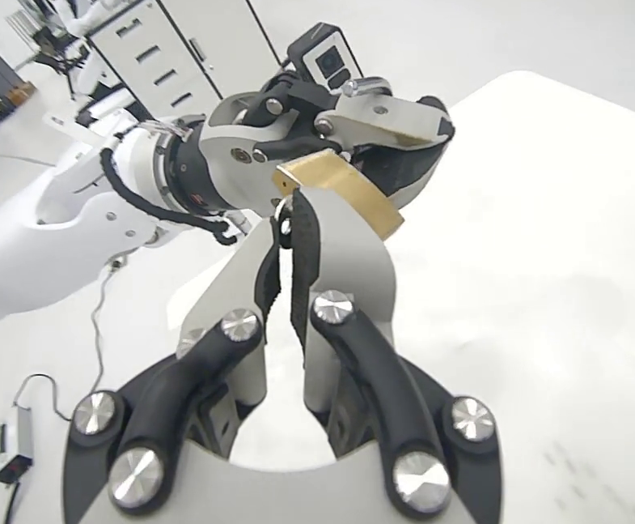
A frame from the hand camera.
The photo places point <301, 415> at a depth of 15 inches.
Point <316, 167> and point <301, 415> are 11 inches apart.
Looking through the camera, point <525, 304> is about 14 inches away.
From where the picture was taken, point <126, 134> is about 9 inches away.
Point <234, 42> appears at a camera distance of 71 inches.
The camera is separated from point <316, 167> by 6 inches.
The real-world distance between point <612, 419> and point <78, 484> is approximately 13 inches.
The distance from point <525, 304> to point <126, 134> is 14 inches.
